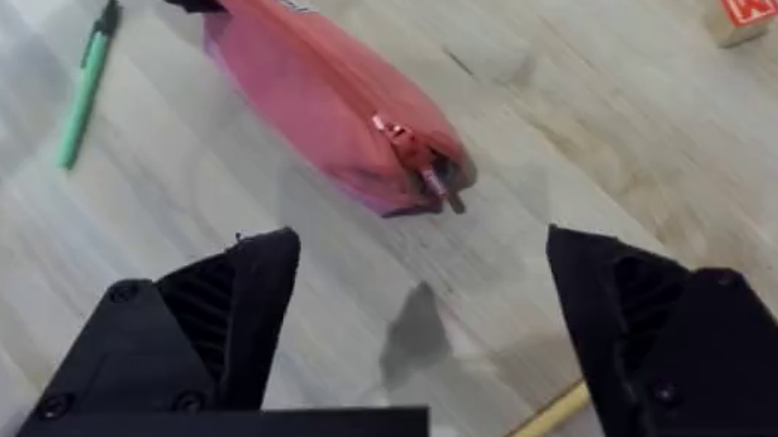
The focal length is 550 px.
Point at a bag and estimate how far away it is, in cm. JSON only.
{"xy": [340, 102], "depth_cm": 32.3}
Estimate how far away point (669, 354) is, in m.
0.12
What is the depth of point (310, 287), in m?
0.39
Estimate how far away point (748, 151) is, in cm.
36.3
